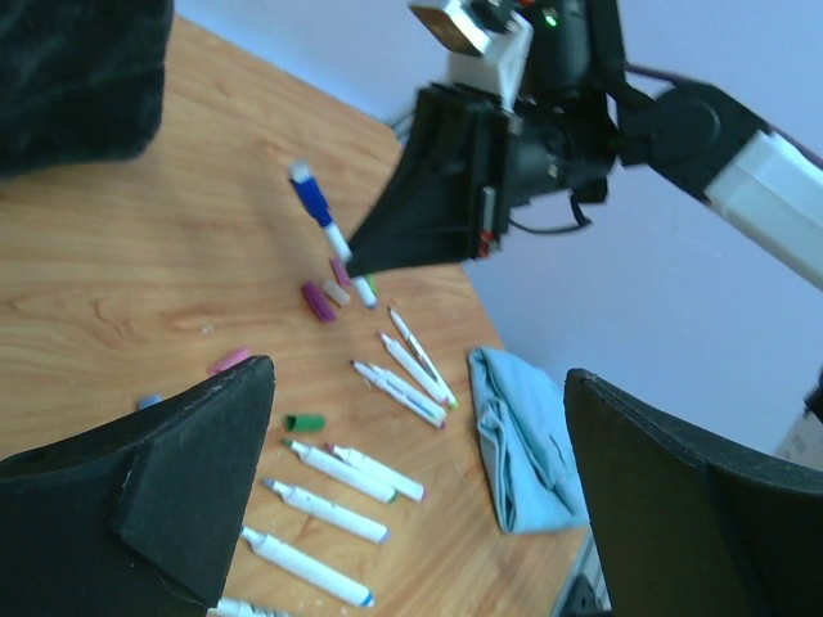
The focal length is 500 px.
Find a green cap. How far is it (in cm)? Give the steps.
Pixel: (292, 423)
Edges: (283, 423), (324, 423)
Span in pixels = 324 - 283 = 41 px
True span: about 3.1 cm
Depth = focal length * true span / span in pixels = 500 * 3.1 / 41 = 37.8 cm
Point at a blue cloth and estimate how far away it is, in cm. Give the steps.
Pixel: (527, 450)
Edges: (506, 352), (544, 531)
Span in pixels = sqrt((544 - 506)^2 + (531 - 352)^2) = 183 px
True span: about 23.3 cm
Depth = focal length * true span / span in pixels = 500 * 23.3 / 183 = 63.7 cm
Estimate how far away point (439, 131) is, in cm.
29.9
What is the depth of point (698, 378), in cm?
72.5
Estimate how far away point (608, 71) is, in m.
0.326
